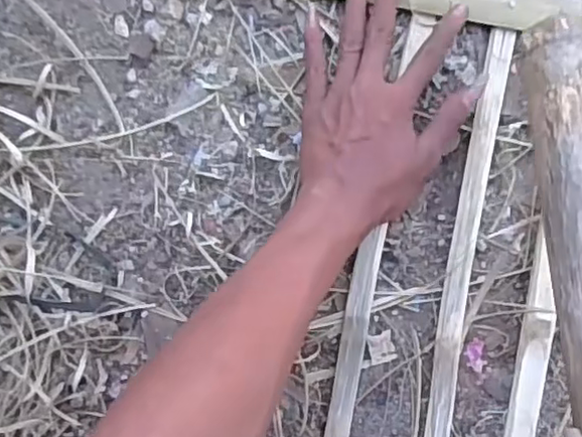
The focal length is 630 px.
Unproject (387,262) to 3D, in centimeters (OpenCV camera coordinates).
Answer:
(7.3, 3.5, 46.7)

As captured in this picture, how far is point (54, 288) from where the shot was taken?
1.614 ft

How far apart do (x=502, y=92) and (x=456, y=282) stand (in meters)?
0.14

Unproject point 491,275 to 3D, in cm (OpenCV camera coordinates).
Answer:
(15.1, 4.4, 45.7)

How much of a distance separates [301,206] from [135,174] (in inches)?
6.13

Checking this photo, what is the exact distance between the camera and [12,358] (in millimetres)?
470

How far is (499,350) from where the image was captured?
448 millimetres

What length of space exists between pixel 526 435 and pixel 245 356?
0.782ft

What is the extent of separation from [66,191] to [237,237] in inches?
5.16

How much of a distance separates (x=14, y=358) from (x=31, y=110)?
186mm

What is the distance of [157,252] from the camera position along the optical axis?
0.49 meters

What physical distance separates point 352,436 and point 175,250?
0.19 m

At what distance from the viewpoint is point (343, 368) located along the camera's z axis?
45.0cm

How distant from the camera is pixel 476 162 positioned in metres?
0.47

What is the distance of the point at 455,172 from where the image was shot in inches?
18.95

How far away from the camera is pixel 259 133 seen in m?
0.50

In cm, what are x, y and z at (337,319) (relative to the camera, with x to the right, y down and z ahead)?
(3.6, 7.8, 46.3)

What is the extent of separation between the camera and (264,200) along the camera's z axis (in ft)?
1.60
